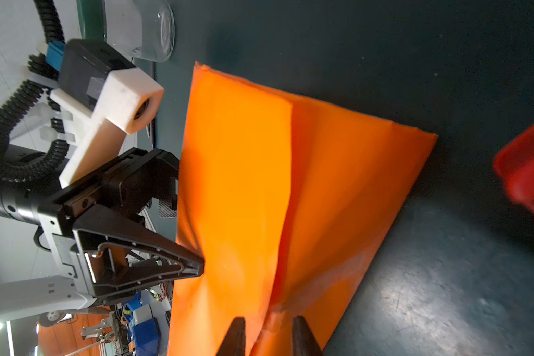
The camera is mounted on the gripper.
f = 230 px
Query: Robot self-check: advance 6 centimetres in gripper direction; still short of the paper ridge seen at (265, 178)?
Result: No
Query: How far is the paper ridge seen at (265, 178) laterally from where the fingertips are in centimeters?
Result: Right 0.2 centimetres
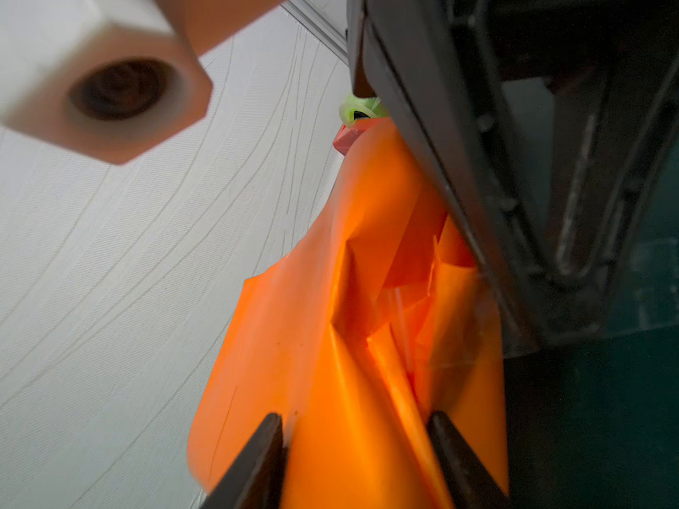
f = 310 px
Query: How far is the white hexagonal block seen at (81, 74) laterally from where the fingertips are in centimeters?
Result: Left 4.1 centimetres
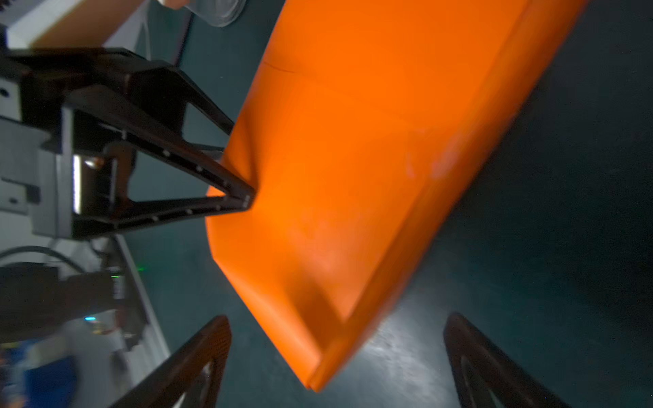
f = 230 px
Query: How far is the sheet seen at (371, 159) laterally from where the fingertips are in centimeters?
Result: Right 1.7 centimetres
